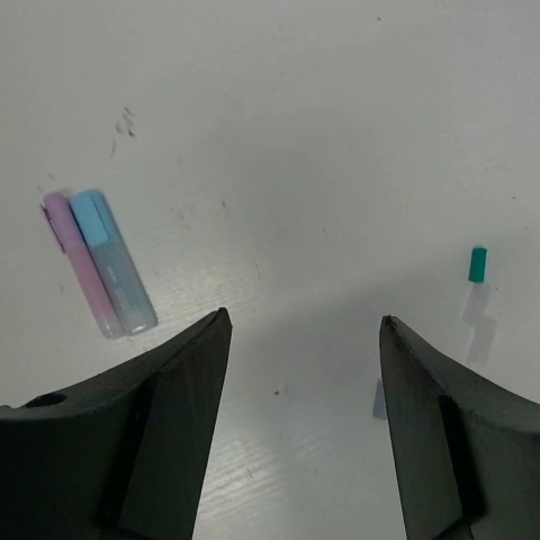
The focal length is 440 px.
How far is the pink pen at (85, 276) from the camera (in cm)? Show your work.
Real span ≈ 12.1 cm
Endpoints: (50, 194), (111, 338)
Span in the image = √((111 - 50)² + (338 - 194)²) = 156 px
Depth = focal length × real span / span in the image = 440 × 12.1 / 156 = 34.1 cm
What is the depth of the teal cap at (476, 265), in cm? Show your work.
Real span ≈ 3.3 cm
Endpoints: (475, 282), (479, 245)
Span in the image = √((479 - 475)² + (282 - 245)²) = 37 px
Depth = focal length × real span / span in the image = 440 × 3.3 / 37 = 39.2 cm
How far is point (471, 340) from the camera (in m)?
0.387
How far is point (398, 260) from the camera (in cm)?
38.4
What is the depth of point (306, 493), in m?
0.355
